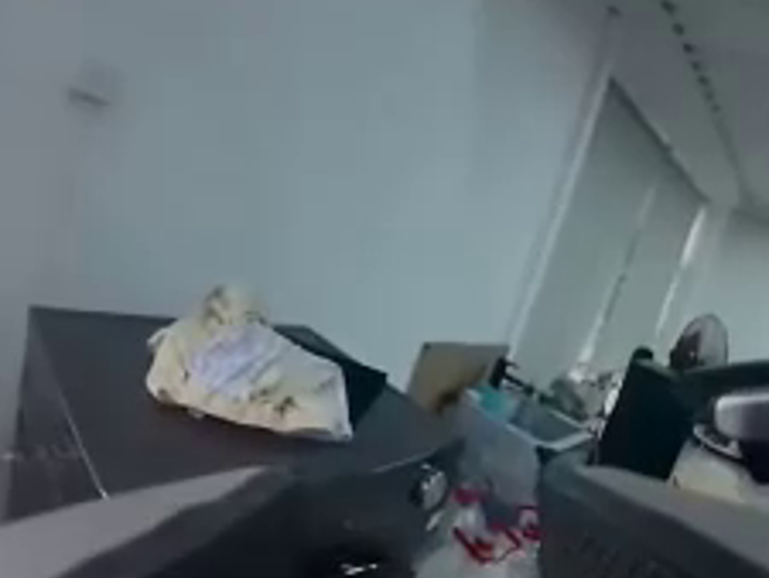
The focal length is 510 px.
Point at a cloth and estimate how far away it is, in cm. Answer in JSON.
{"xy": [230, 364], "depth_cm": 69.8}
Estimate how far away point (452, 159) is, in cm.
178.6
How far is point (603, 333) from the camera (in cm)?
407.1
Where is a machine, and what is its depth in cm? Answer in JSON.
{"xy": [117, 398], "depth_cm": 59.2}
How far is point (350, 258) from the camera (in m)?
1.561
